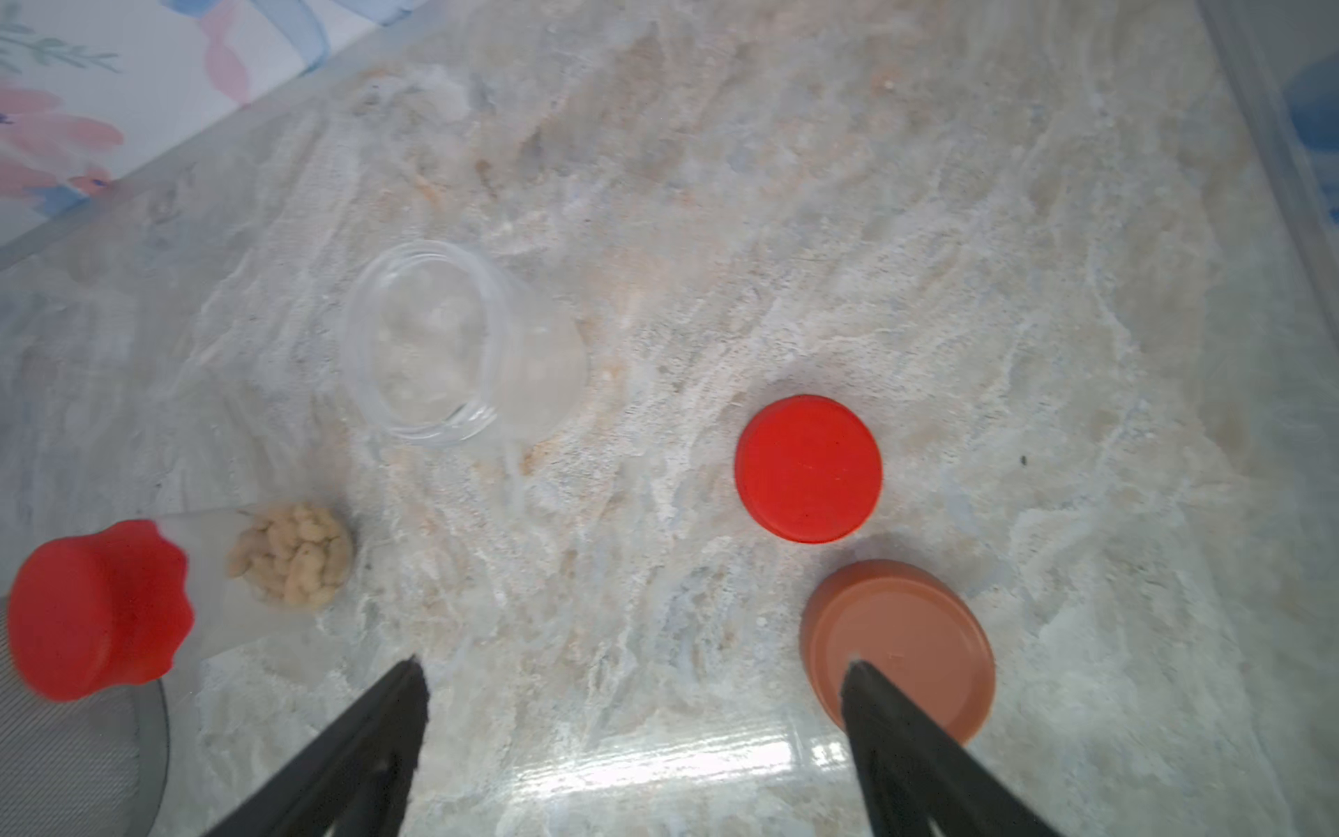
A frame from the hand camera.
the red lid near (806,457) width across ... 6.7 centimetres
